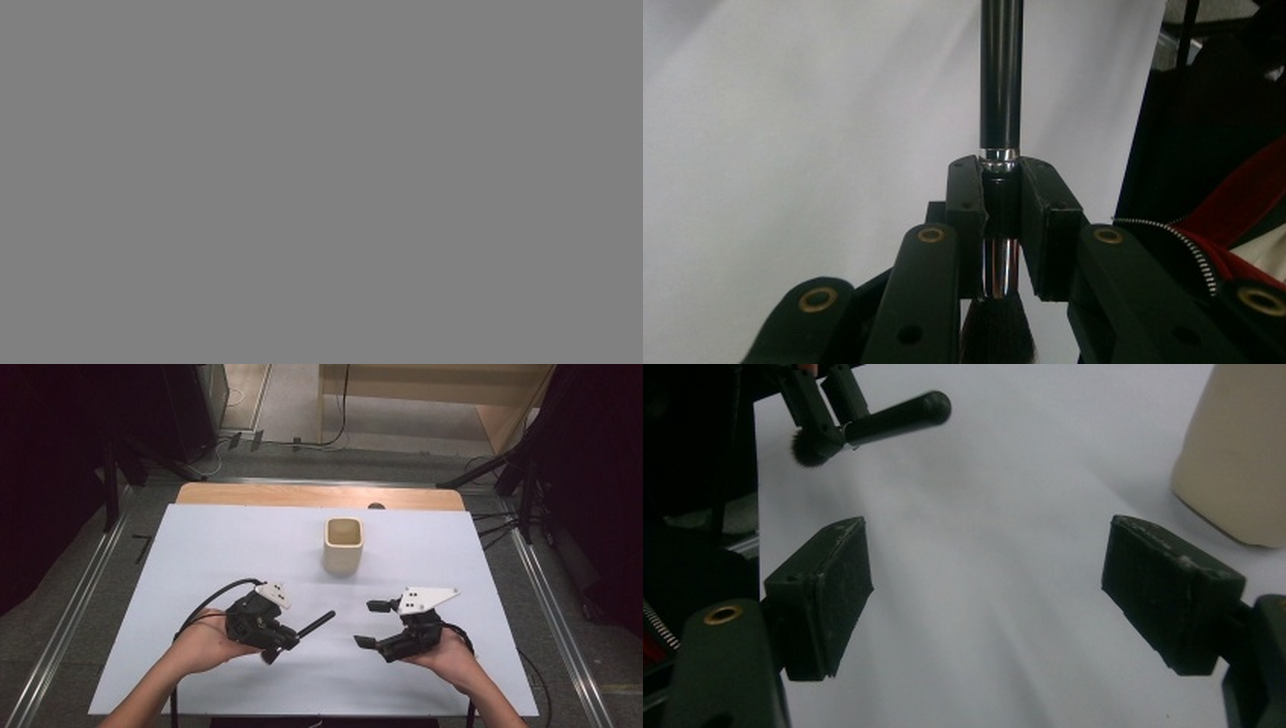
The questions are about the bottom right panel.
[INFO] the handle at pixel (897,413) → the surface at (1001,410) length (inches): 9.6
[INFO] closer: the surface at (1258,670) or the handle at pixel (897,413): surface at (1258,670)
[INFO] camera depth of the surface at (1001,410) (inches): 13.6
